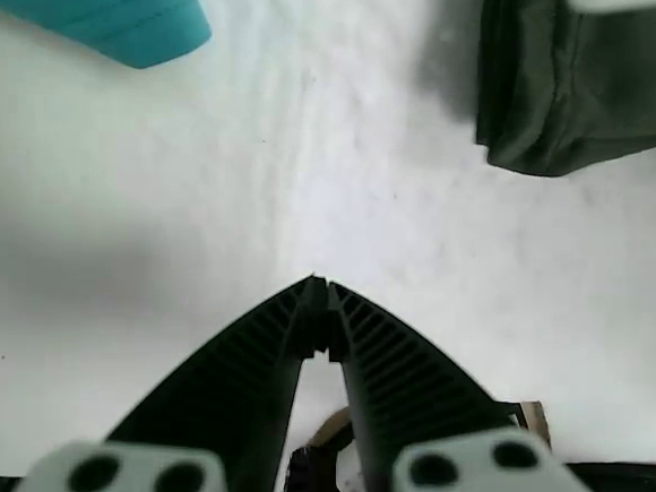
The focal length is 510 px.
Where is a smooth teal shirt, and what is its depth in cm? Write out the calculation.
Location: (115, 1)
Endpoints: (1, 9), (201, 9)
Span in the image = 201 - 1 = 200 px
Actual span ≈ 5.4 cm
Distance = focal length · actual span / span in the image = 510 · 5.4 / 200 = 13.8 cm
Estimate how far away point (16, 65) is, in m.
0.165
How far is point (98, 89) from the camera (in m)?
0.171
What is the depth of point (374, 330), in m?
0.113
